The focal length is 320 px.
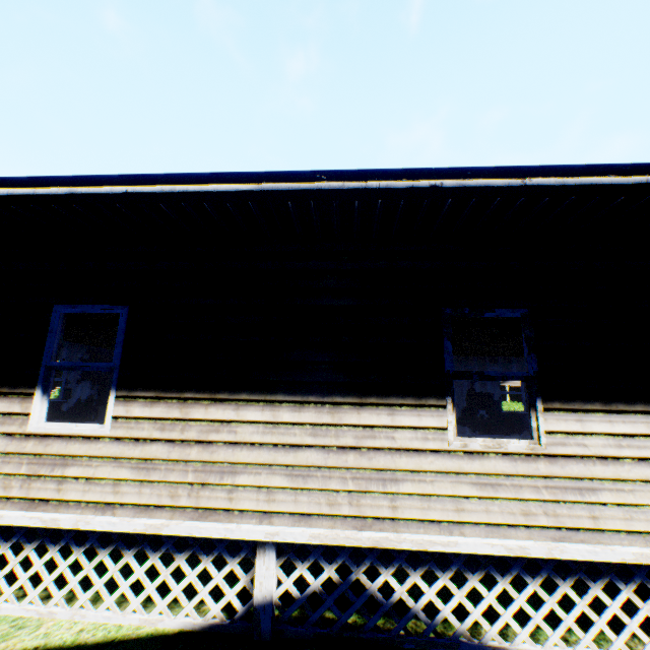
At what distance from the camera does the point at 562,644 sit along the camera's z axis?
3.25 meters

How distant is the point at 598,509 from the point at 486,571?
1330 millimetres

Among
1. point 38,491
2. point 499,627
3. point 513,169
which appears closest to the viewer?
point 513,169

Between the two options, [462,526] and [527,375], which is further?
[527,375]

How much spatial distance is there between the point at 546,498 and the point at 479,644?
1.60m

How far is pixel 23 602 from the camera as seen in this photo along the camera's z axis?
3.65 meters

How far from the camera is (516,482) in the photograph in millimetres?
3490

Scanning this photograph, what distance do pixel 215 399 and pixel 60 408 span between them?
1222 cm

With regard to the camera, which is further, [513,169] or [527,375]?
[527,375]

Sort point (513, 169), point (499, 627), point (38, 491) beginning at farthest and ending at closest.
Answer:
point (38, 491), point (499, 627), point (513, 169)

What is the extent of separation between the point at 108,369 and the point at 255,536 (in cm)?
270

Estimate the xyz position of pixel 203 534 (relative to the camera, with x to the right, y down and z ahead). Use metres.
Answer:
(-1.30, 2.25, 3.49)

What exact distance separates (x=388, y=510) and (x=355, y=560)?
650mm

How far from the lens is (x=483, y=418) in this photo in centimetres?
1300

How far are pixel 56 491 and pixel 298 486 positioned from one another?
2849 mm

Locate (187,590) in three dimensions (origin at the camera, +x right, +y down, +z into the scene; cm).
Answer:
(-175, 339, 414)

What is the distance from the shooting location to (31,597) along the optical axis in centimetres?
366

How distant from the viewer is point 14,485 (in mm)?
3848

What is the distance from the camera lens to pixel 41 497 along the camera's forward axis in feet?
12.5

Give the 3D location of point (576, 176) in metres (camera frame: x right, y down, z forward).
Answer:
(2.20, -1.30, 2.85)

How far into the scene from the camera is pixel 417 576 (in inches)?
136

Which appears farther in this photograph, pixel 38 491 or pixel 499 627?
pixel 38 491

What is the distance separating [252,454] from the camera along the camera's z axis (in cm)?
374
